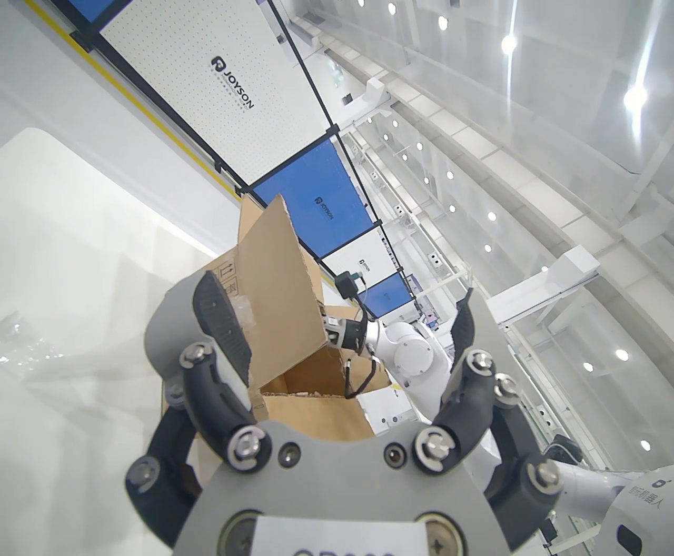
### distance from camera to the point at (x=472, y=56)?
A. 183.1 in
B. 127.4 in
A.

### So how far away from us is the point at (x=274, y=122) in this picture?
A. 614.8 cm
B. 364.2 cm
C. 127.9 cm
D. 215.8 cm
D.

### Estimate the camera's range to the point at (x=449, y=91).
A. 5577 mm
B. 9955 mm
A.

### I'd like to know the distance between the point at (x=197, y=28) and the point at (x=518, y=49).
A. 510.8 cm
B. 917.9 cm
A.

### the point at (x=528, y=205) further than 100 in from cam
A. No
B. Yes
B.

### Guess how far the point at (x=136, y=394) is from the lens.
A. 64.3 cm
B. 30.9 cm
B.

